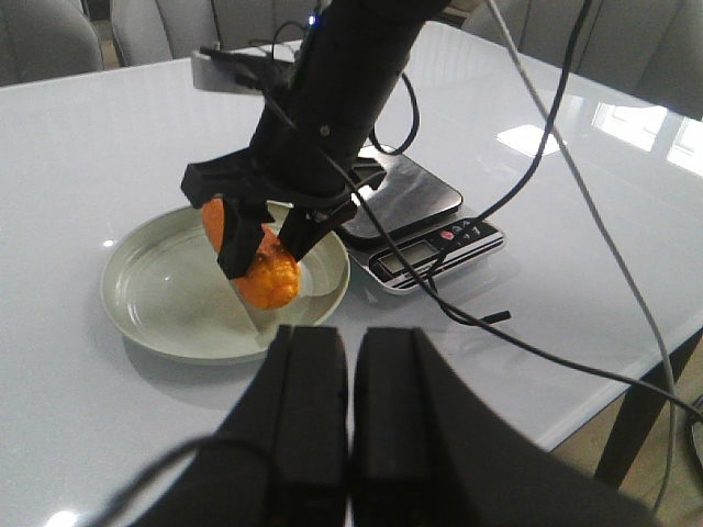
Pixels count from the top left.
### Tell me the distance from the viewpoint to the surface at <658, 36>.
102.9 centimetres

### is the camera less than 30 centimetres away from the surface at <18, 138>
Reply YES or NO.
NO

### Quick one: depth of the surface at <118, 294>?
42.5 centimetres

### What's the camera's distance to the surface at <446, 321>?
44.9 centimetres

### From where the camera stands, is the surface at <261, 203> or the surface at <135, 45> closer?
the surface at <261, 203>

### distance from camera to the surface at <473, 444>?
7.2 centimetres

